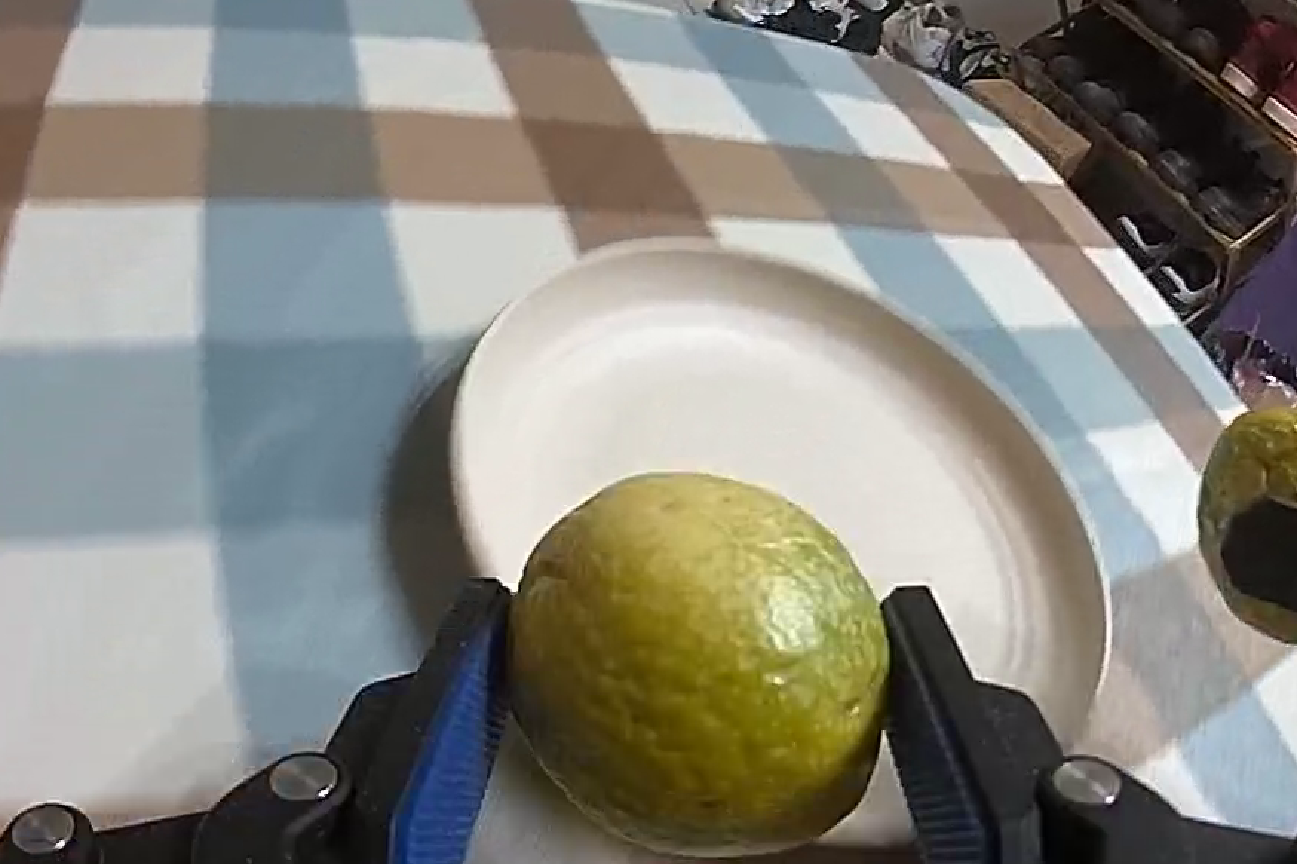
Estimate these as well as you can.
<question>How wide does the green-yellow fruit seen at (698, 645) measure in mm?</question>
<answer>46 millimetres</answer>
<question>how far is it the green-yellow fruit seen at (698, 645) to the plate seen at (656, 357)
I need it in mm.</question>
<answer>205 millimetres</answer>
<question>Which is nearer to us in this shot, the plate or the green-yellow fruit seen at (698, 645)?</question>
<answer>the green-yellow fruit</answer>
